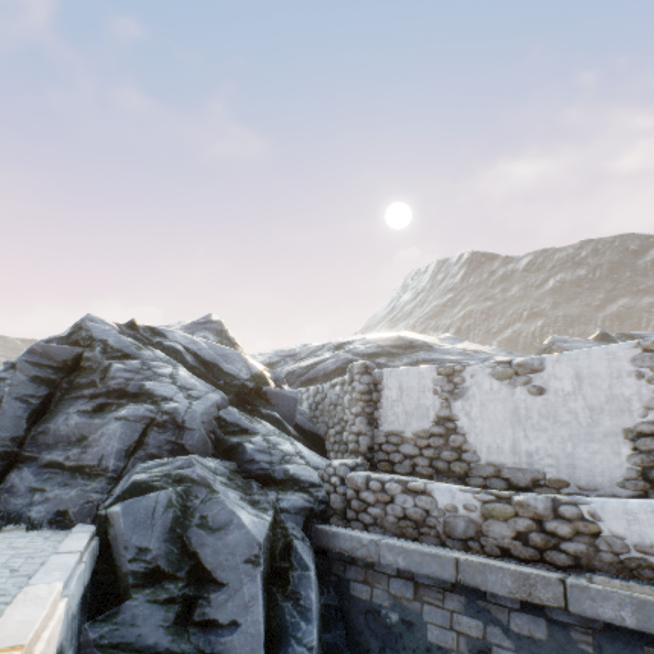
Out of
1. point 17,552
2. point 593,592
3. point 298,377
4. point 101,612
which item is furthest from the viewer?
point 298,377

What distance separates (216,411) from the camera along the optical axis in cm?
1041

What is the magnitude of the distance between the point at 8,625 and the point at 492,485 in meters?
6.86

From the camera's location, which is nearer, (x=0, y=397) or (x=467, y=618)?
(x=467, y=618)

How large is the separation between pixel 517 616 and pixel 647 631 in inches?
60.1

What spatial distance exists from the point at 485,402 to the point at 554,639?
3.49 metres

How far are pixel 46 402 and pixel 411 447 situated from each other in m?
8.31

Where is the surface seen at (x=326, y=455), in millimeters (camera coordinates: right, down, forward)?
(-44, 3161, 11673)

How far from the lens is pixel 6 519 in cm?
859

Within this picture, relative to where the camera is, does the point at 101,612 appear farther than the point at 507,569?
Yes

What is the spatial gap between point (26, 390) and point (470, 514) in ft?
31.8

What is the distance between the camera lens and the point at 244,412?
11086mm

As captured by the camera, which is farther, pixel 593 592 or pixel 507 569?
pixel 507 569

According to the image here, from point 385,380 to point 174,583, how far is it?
17.4 ft

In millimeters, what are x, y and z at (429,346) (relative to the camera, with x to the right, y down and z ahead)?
(4851, 1019, 23671)

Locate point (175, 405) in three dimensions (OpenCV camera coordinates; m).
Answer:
(-3.11, 1.64, 9.69)

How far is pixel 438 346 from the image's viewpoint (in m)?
24.3

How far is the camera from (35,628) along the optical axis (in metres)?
3.88

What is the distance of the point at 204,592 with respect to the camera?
749 centimetres

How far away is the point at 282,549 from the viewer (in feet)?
27.7

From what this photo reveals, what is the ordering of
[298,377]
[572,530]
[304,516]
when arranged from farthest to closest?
1. [298,377]
2. [304,516]
3. [572,530]

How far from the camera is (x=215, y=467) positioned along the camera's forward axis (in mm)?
8912

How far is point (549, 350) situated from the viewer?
28928 millimetres
